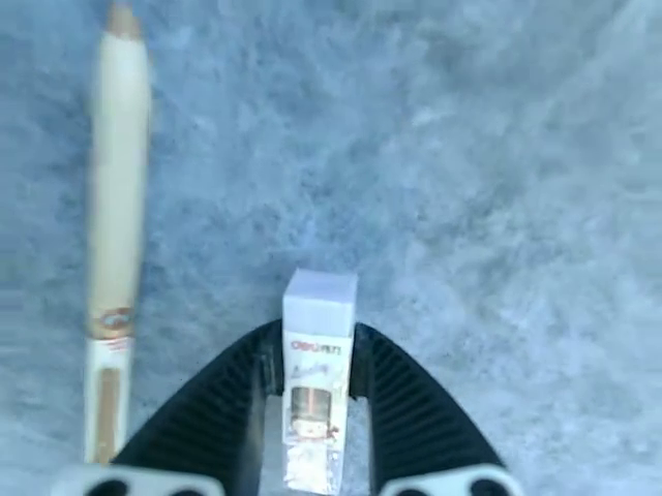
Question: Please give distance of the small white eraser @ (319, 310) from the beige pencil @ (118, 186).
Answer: 5.5 centimeters

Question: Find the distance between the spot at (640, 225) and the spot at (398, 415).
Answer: 7.8 centimeters

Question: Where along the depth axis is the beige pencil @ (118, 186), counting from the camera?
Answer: 10.9 centimeters

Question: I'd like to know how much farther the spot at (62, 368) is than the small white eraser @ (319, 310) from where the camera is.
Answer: 3.1 centimeters

